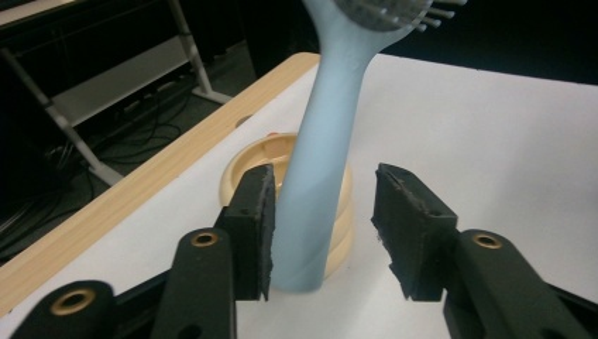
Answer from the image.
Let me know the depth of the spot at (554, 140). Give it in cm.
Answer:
34.6 cm
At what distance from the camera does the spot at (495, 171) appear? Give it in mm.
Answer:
327 mm
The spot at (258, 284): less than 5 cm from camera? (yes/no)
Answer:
No
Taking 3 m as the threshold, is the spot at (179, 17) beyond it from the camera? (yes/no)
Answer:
No
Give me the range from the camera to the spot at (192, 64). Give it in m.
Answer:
1.769 m
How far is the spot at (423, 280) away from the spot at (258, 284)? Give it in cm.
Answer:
4.1 cm
